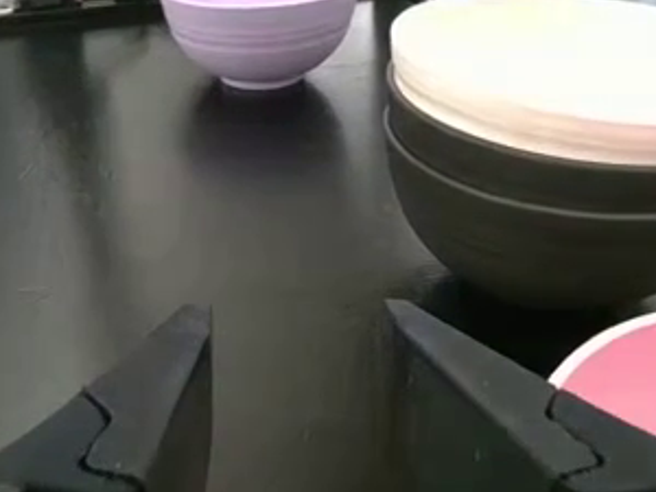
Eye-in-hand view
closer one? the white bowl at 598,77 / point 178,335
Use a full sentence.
Checking the white bowl at 598,77 against point 178,335, the one with less depth is point 178,335.
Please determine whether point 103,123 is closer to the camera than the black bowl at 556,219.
No
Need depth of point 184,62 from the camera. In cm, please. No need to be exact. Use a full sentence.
The scene depth at point 184,62 is 58 cm.
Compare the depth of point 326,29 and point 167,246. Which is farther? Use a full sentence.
Looking at point 326,29 and point 167,246, the one further back is point 326,29.
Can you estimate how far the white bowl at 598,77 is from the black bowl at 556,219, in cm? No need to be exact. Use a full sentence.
The actual distance between the black bowl at 556,219 and the white bowl at 598,77 is close to 10 cm.
